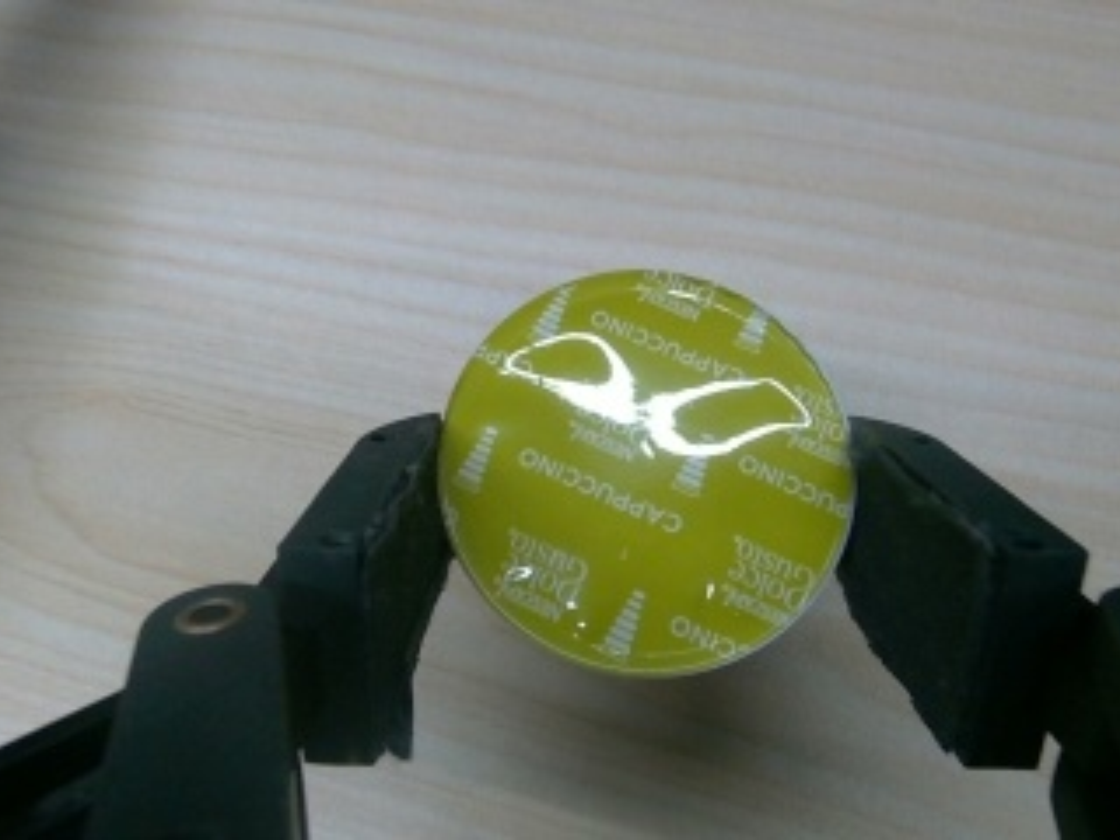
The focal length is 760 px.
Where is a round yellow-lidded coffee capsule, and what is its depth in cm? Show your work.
Pixel: (645, 474)
Endpoints: (498, 327), (793, 621)
Span in pixels = sqrt((793 - 498)^2 + (621 - 327)^2) = 416 px
True span ≈ 4.9 cm
Depth = focal length * true span / span in pixels = 760 * 4.9 / 416 = 9.0 cm
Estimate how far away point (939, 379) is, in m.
0.148
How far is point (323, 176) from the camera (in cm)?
17.2
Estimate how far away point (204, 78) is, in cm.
18.3
